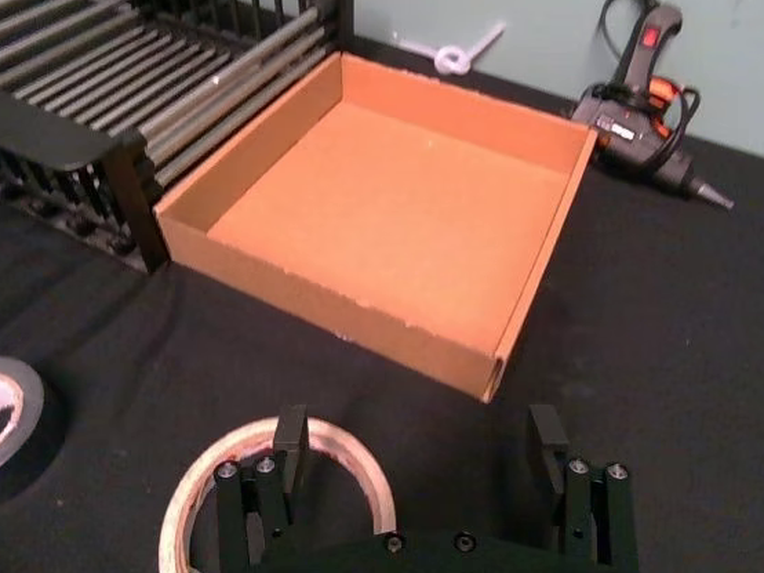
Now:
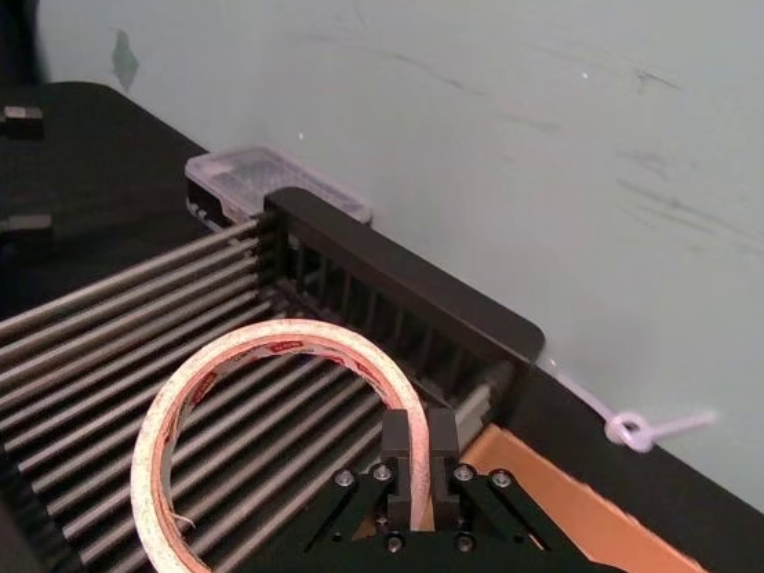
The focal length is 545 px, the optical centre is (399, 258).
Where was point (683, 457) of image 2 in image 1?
[493, 71]
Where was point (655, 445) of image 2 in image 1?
[471, 66]
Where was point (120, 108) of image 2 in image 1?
out of view
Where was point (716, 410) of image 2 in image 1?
[502, 19]
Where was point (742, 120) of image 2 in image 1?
out of view
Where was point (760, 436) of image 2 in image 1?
[531, 27]
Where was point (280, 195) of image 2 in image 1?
out of view
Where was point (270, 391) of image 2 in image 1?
[169, 77]
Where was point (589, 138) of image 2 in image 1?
out of view
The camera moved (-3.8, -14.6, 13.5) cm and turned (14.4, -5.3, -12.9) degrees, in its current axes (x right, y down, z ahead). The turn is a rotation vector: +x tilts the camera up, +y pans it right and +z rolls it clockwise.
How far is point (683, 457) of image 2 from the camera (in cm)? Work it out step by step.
Match in image 1: (493, 71)
Lens distortion: small
With the camera's turn undone = (493, 71) rotated by (-14.4, 5.3, 12.9) degrees = (564, 241)
Parallax in y = 241 - 457 = -216 px
Pixels from centre = 241 - 258 = -17 px
Depth = (focal length × move down - pixels from centre × move ahead) / parallax = (545 × (-14.6) - (-17) × 13.5) / (-216) = (-7957 - (-229.5)) / (-216) = -7727.5 / (-216) = 35.8 cm
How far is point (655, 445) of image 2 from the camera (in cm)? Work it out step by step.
Match in image 1: (471, 66)
Lens distortion: small
With the camera's turn undone = (471, 66) rotated by (-14.4, 5.3, 12.9) degrees = (543, 233)
Parallax in y = 233 - 445 = -212 px
Pixels from centre = 233 - 258 = -25 px
Depth = (focal length × move down - pixels from centre × move ahead) / parallax = (545 × (-14.6) - (-25) × 13.5) / (-212) = (-7957 - (-337.5)) / (-212) = -7619.5 / (-212) = 35.9 cm
